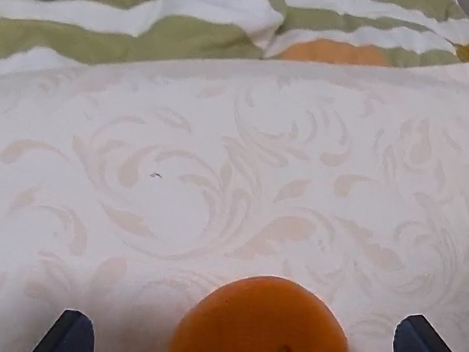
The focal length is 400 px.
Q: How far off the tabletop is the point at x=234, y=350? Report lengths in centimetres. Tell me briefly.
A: It's 4.5 cm up.
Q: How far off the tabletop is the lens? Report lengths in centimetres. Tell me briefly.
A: It's 14.6 cm up.
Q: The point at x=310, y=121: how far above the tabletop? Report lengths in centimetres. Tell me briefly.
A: It's 0.0 cm up.
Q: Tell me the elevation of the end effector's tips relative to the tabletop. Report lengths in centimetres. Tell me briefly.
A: The drop is 1.9 cm.
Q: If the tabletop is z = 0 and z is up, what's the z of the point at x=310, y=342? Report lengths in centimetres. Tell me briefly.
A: It's 4.6 cm up.
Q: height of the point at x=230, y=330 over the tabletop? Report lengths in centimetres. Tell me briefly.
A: Its height is 4.4 cm.
